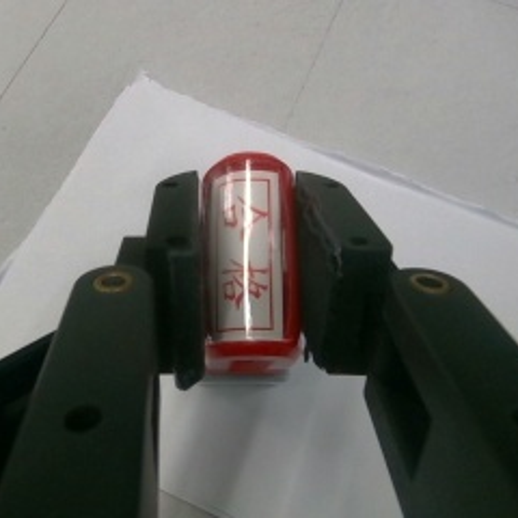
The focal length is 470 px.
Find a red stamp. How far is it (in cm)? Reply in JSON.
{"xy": [251, 264], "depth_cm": 10.3}
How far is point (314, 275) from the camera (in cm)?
9.6
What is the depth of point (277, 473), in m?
0.12
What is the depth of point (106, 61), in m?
0.16
